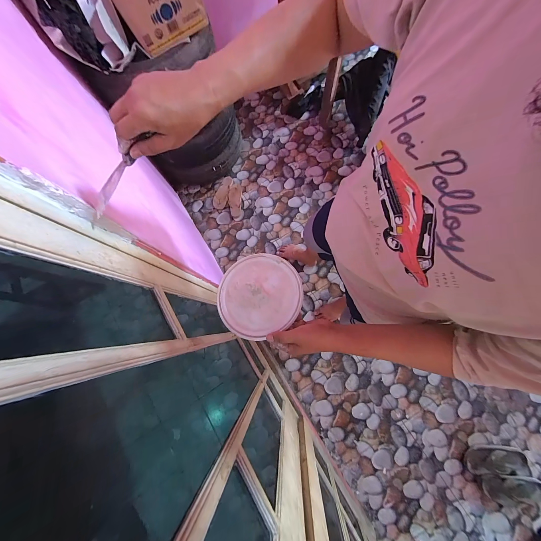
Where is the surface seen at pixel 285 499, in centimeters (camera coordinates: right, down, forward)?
(3.1, 46.0, 46.2)

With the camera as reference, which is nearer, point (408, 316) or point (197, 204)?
point (408, 316)

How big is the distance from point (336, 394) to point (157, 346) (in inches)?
47.53

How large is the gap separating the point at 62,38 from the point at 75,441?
169.7 cm

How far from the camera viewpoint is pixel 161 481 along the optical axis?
3.612 feet

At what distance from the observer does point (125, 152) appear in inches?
13.02

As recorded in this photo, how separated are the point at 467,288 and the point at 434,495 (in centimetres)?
171.4

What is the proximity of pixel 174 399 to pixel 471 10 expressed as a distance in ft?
5.983

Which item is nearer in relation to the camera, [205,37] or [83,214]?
[83,214]

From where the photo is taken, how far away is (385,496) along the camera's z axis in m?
1.212

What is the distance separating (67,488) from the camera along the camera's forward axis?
3.352ft

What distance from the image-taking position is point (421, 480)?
1.264m

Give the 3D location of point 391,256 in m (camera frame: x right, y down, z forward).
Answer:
(0.170, -0.019, 0.321)

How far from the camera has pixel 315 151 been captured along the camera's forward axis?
1.584 meters

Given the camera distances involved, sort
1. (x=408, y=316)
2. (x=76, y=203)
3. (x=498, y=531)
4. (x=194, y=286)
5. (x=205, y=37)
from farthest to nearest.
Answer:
(x=498, y=531)
(x=205, y=37)
(x=194, y=286)
(x=408, y=316)
(x=76, y=203)

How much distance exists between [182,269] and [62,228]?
1.313ft

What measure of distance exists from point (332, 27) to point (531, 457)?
7.073 feet

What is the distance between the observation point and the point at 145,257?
1.739ft

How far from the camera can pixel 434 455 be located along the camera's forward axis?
1243 millimetres

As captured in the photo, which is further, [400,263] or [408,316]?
[408,316]

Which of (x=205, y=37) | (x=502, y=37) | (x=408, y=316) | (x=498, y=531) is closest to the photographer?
(x=502, y=37)

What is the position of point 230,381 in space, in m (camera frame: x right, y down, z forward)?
(-0.222, 0.620, 1.287)

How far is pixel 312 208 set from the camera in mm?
1514
